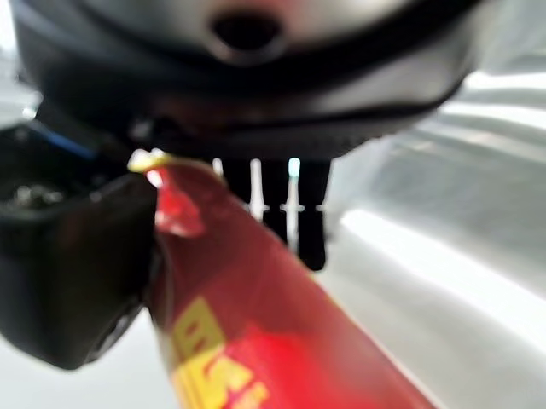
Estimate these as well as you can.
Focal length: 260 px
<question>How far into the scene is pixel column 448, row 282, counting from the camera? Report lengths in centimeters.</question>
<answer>24.0 cm</answer>
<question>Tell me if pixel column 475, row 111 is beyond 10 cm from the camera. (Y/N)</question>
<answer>Y</answer>
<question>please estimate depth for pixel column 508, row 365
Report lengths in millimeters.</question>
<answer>164 mm</answer>
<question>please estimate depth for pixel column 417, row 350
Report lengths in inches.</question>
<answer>9.5 in</answer>
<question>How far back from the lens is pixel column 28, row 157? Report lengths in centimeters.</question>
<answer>4.8 cm</answer>
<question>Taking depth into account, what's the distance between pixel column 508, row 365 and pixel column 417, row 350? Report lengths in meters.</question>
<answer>0.085 m</answer>
